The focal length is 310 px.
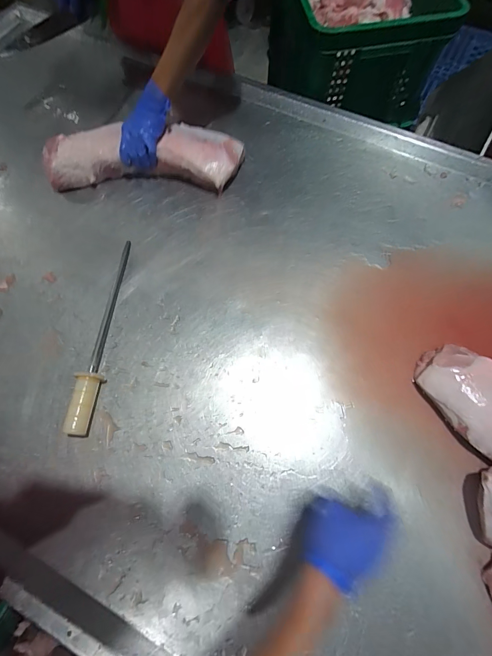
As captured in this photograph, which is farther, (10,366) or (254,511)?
(10,366)

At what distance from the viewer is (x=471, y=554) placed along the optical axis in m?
0.487

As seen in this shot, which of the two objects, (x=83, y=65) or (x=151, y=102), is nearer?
(x=151, y=102)

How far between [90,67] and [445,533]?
4.510 feet

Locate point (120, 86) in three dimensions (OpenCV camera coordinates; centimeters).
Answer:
(-34.4, -66.0, 84.7)

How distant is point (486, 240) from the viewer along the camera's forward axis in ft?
2.317

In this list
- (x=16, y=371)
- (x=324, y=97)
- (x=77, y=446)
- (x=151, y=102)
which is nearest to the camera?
(x=77, y=446)

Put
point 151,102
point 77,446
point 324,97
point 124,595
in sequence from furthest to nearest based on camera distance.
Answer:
point 324,97, point 151,102, point 77,446, point 124,595

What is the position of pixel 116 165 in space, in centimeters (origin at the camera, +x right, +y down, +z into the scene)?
(-29.7, -37.2, 71.1)

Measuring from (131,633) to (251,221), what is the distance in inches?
29.53

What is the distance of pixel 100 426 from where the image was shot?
1.789 feet

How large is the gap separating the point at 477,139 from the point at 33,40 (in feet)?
4.366

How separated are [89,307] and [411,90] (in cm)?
103.8

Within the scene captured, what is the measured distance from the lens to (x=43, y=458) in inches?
20.77

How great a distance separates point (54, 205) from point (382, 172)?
2.631ft

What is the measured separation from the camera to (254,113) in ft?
2.703

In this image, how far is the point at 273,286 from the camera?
655 millimetres

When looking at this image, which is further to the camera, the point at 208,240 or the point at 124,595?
the point at 208,240

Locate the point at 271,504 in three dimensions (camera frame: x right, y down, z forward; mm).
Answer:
(42, 289, 506)

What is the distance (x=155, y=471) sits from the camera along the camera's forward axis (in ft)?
1.713

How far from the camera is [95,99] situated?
91.1 cm

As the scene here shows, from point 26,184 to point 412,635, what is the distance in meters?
1.168

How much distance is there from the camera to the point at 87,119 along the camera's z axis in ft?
3.118
